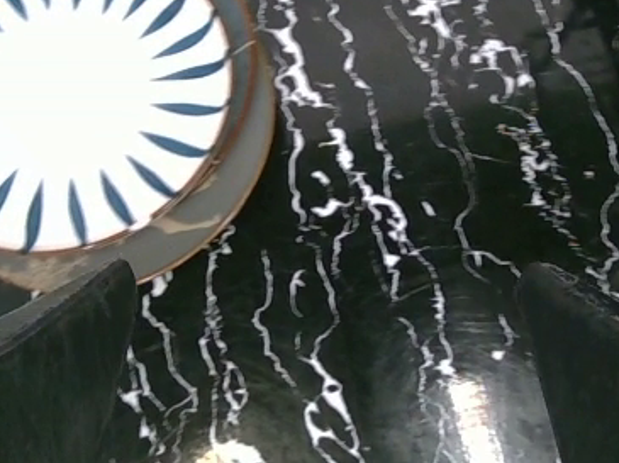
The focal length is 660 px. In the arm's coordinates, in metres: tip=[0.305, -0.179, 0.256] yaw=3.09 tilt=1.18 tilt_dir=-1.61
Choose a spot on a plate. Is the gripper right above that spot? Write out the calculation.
Plate: pixel (58, 145)
Where the gripper would land: (342, 362)
Gap right in the picture ≈ -0.161 m
Gap up in the picture ≈ 0.114 m
Picture right, in the arm's axes = (cos(yaw), sin(yaw)) = (cos(3.09), sin(3.09)) = (-0.999, 0.052)
Picture up, in the arm's axes = (-sin(yaw), cos(yaw)) = (-0.052, -0.999)
Move = gap right · picture right + gap up · picture up = -0.161 · (-0.999, 0.052) + 0.114 · (-0.052, -0.999) = (0.155, -0.122) m
New position = tip + move = (0.305, -0.179) + (0.155, -0.122) = (0.460, -0.301) m
Distance to move = √(0.155² + (-0.122)²) = 0.197 m
Lined up (within 0.02 m)? 0.197 ≥ 0.02, so no
